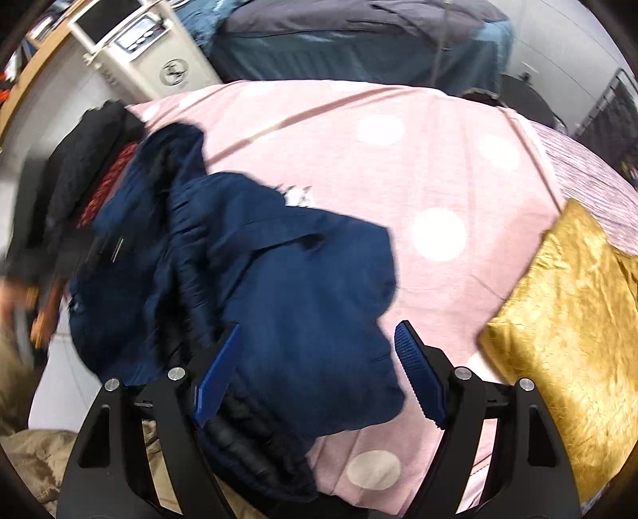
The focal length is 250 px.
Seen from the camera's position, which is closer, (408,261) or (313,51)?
(408,261)

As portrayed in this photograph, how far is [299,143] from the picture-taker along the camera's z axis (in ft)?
1.198

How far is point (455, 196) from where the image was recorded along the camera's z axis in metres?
0.292

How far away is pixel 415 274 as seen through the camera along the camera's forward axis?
0.927ft

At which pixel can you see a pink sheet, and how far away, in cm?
(458, 168), 30.0 cm

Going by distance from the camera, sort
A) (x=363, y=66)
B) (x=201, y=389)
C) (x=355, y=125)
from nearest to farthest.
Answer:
(x=201, y=389), (x=355, y=125), (x=363, y=66)

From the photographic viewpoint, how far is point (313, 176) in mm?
345

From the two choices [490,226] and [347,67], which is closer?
[490,226]

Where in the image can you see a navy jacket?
[255,303]

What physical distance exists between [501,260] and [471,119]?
10.12 inches

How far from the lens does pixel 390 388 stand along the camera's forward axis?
0.197m

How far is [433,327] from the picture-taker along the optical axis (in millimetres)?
261

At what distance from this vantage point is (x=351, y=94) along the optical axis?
0.372 meters

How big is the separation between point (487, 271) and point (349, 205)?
206 millimetres

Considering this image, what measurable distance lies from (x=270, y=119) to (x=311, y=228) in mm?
269

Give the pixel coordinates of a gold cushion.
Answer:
[566,339]

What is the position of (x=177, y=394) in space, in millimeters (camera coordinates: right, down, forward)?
(-46, 44, 64)

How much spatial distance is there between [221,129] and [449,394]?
52.2 centimetres

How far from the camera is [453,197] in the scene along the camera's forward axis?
0.292 metres

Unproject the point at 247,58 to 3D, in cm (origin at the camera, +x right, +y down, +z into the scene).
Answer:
(-39.7, -119.0, 102.3)
